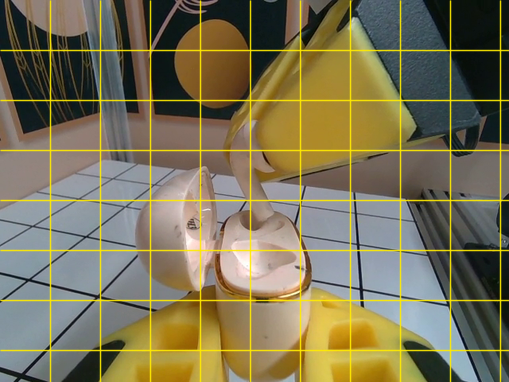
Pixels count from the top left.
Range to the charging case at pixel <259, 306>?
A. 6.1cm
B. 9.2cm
A

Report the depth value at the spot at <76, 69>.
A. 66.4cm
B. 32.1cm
A

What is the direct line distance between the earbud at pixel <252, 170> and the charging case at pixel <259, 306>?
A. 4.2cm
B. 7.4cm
A

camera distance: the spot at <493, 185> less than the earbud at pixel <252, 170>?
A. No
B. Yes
A

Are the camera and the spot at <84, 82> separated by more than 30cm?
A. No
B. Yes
B

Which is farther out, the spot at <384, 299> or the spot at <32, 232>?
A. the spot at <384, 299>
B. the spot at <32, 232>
B

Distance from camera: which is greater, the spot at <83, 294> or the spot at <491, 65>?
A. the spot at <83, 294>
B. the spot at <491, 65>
A

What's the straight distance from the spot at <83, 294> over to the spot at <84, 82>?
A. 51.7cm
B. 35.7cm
A

